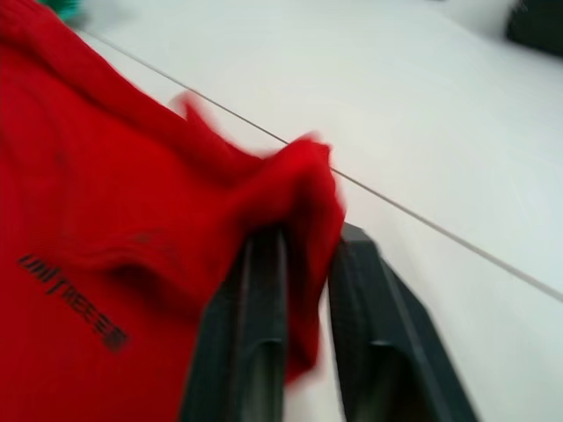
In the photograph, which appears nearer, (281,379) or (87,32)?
(281,379)

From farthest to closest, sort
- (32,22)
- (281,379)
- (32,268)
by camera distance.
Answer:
(32,22) > (32,268) > (281,379)

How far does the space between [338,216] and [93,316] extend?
0.357 ft

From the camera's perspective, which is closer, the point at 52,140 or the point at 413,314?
the point at 413,314

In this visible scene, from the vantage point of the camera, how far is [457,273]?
0.15 m

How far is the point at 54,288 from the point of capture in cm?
13.7

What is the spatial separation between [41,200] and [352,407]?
0.517ft

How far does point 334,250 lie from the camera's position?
0.241 feet

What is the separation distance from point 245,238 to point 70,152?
0.449 feet

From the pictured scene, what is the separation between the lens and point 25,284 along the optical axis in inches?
5.42

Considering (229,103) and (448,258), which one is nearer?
(448,258)

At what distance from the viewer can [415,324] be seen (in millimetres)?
62

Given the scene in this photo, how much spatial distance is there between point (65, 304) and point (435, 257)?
156 mm

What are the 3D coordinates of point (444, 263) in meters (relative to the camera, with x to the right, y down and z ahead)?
(0.072, 0.025, 0.153)

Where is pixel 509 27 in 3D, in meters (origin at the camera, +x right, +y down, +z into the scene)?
(0.214, -0.169, 0.322)

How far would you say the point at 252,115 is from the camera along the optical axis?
223 mm

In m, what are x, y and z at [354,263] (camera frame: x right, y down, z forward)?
(0.014, 0.011, 0.069)

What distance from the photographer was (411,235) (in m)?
0.16

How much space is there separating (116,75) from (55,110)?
0.122 ft

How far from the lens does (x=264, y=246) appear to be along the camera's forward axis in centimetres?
7.2

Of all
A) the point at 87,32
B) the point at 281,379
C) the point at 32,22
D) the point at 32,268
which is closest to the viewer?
the point at 281,379

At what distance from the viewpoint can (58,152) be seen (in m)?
0.17
